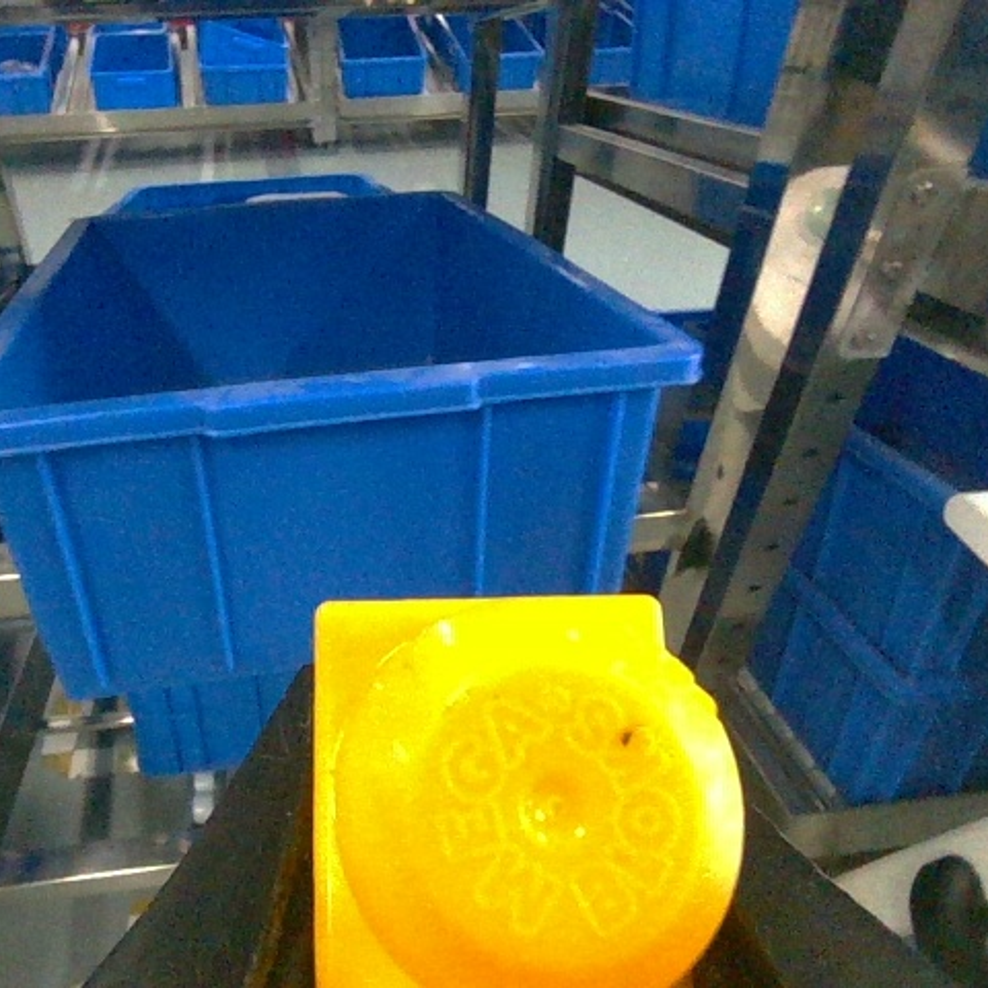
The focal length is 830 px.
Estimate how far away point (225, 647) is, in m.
0.432
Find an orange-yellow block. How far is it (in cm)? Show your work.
Pixel: (523, 793)
Opposite edges: (313, 791), (742, 791)
Span in the image = 742 - 313 = 429 px
Actual span ≈ 3.4 cm
Depth = focal length × actual span / span in the image = 830 × 3.4 / 429 = 6.6 cm
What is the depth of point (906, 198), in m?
0.519
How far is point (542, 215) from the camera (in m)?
1.155
